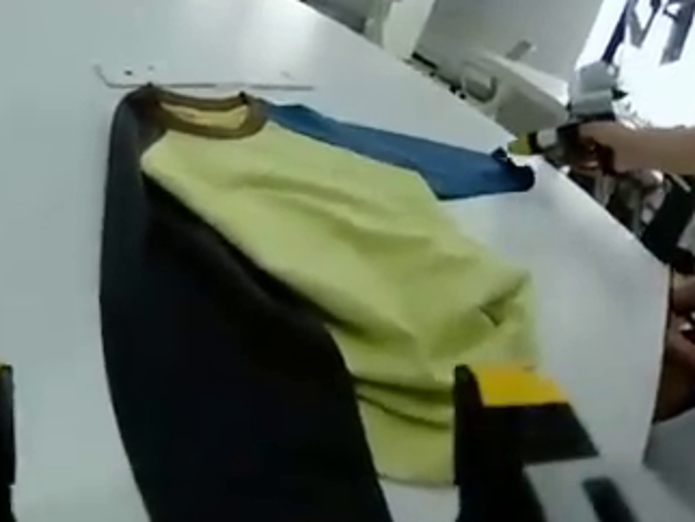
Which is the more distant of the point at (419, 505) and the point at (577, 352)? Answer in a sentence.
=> Looking at the point at (419, 505) and the point at (577, 352), the one further back is the point at (577, 352).
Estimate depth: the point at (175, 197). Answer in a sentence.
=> The camera is separated from the point at (175, 197) by 10.9 in.
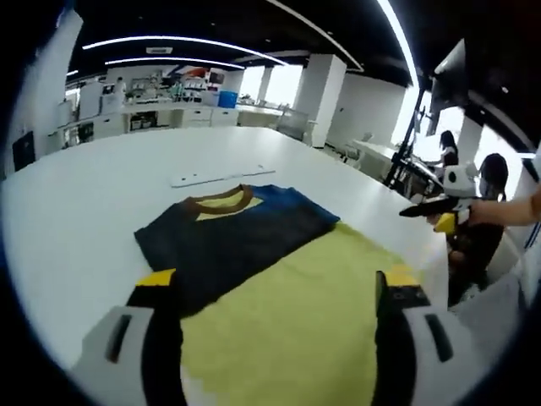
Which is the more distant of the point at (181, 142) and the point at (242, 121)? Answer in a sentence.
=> Looking at the point at (181, 142) and the point at (242, 121), the one further back is the point at (242, 121).
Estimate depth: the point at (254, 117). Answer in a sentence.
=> The camera is separated from the point at (254, 117) by 104.7 in.
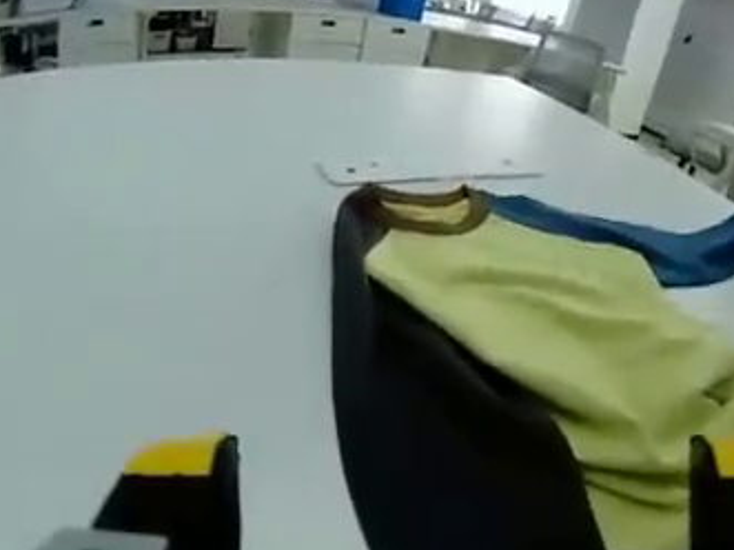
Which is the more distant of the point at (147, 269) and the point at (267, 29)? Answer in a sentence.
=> Looking at the point at (147, 269) and the point at (267, 29), the one further back is the point at (267, 29).
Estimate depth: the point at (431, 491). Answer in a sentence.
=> The camera is separated from the point at (431, 491) by 8.4 in.
